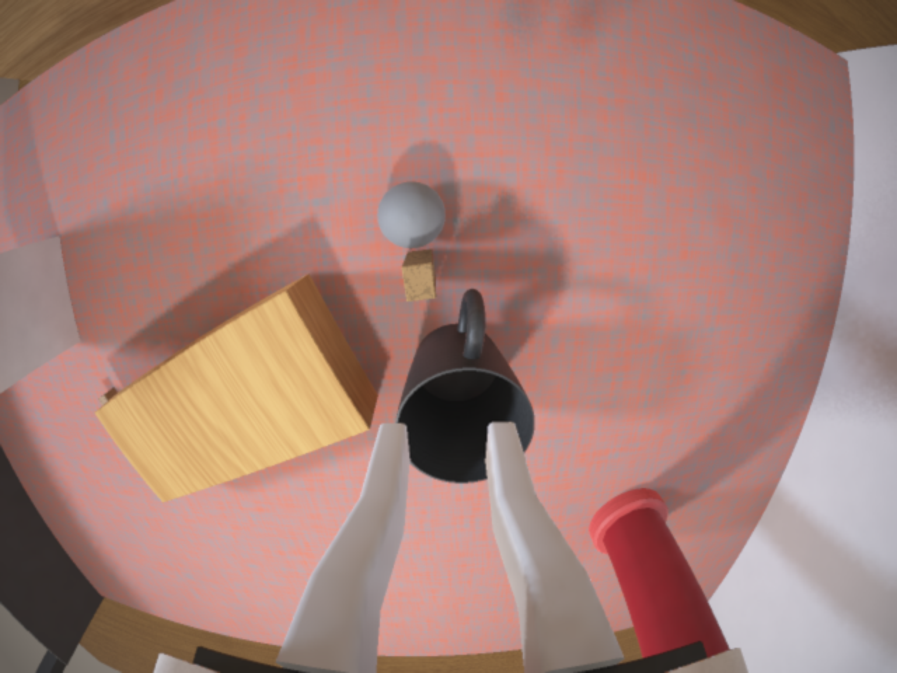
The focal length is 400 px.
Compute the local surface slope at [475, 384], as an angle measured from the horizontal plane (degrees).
1
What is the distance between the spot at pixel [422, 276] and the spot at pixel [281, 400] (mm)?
131
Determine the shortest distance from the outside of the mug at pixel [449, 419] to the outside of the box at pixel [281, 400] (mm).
30
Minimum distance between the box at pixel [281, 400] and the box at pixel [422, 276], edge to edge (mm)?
65
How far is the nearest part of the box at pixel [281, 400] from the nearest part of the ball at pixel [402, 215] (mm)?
65
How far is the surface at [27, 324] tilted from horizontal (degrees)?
90
